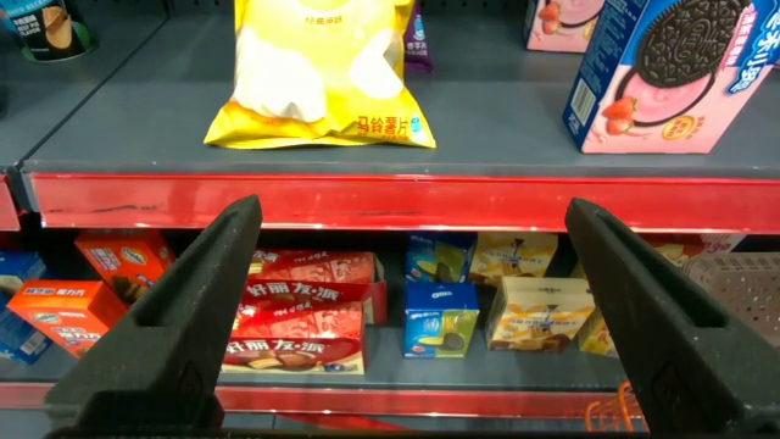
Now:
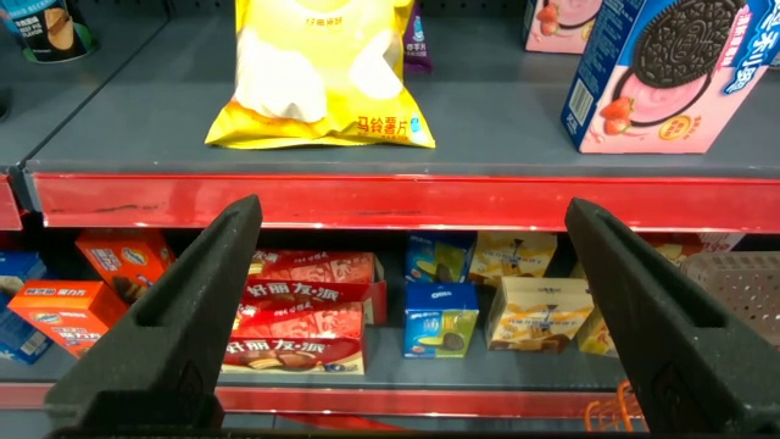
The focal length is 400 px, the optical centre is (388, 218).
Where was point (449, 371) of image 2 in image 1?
[449, 371]
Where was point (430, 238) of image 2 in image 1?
[431, 238]
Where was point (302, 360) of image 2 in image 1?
[302, 360]
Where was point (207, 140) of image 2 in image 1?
[206, 140]
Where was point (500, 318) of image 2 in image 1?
[500, 318]
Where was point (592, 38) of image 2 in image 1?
[595, 37]
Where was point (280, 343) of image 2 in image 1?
[280, 343]
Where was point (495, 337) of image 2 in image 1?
[495, 337]
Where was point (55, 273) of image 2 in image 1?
[54, 273]
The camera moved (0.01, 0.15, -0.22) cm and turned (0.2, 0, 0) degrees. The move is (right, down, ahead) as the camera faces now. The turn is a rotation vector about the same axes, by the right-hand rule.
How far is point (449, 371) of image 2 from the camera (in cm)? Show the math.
Same point in image 1: (449, 371)
Lens distortion: small
Corrected for the turn = (449, 371) rotated by (-0.2, 0, 0) degrees = (449, 373)
Disparity in y = 373 - 371 = 2 px, too small to triangulate
Estimated depth ≈ 59.3 cm
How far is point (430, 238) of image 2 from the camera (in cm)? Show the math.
Same point in image 1: (431, 238)
Lens distortion: small
Corrected for the turn = (431, 238) rotated by (-0.2, 0, 0) degrees = (431, 239)
Disparity in x = 431 - 430 = 1 px, too small to triangulate
Estimated depth ≈ 58.8 cm
